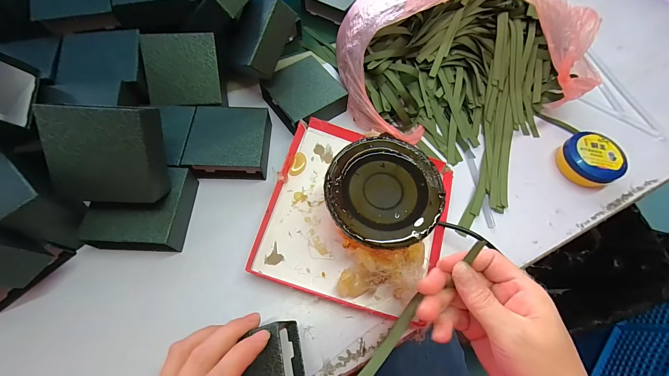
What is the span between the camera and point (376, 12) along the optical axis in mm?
394

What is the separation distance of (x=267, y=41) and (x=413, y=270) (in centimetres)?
31.7

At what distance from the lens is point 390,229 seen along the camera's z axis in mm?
267

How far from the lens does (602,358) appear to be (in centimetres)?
66.8

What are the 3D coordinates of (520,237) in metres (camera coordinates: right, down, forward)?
(0.227, 0.060, 0.350)

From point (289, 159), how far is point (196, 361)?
21.8 cm

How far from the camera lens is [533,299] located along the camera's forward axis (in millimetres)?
209

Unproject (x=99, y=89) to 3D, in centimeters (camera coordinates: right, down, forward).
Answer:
(-27.9, -11.7, 34.0)

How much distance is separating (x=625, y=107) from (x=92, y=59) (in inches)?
30.00

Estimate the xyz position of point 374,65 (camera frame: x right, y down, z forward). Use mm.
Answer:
(55, -168, 394)

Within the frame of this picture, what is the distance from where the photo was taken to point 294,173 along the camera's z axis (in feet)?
1.17

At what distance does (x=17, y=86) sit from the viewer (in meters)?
0.36

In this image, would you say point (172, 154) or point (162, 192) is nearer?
point (162, 192)

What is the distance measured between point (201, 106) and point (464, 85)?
37.1cm

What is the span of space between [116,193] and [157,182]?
0.122 ft

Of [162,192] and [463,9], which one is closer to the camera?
[162,192]

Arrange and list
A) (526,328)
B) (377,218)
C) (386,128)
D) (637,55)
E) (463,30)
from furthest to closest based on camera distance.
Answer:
(637,55) > (463,30) > (386,128) > (377,218) > (526,328)

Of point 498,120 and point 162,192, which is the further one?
point 498,120

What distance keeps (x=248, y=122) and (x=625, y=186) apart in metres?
0.51

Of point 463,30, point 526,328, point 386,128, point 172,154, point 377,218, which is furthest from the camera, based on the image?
point 463,30

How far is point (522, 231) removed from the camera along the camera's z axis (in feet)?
1.16

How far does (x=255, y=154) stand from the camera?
34.5 cm

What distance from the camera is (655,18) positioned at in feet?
1.73
